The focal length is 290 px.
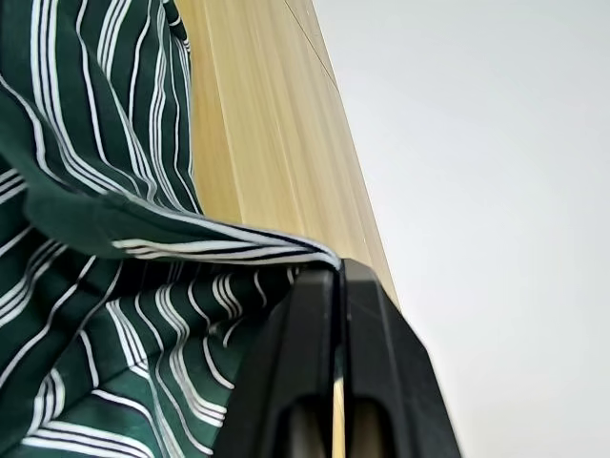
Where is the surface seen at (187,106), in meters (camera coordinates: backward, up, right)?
(-0.209, 0.102, -0.089)

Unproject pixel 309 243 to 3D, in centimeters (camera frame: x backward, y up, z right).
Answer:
(-8.4, 0.1, -0.1)

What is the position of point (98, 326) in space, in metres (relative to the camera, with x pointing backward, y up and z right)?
(-0.134, -0.037, -0.098)

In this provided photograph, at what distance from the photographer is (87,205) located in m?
0.106

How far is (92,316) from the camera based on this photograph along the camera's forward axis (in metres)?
0.134

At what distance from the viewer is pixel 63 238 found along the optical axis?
11.3cm

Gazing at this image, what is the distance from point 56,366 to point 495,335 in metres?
0.706

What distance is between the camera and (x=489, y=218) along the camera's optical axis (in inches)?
24.97

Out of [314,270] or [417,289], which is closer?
[314,270]

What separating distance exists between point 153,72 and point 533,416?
79.5 centimetres

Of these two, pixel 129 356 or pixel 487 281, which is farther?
pixel 487 281

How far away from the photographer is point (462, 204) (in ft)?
2.159

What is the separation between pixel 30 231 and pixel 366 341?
141 millimetres

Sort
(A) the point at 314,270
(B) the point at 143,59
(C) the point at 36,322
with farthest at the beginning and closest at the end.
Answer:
(B) the point at 143,59
(C) the point at 36,322
(A) the point at 314,270

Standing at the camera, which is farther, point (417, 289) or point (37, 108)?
point (417, 289)

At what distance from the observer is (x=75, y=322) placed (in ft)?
0.424

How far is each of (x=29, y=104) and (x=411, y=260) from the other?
0.680m

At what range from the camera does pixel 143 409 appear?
133 mm

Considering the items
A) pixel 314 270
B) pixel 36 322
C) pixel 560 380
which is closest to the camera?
pixel 314 270

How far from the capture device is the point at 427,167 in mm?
693

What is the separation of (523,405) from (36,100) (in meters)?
0.802

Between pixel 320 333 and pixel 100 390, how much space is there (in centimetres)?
12.6

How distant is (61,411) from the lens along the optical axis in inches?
4.67
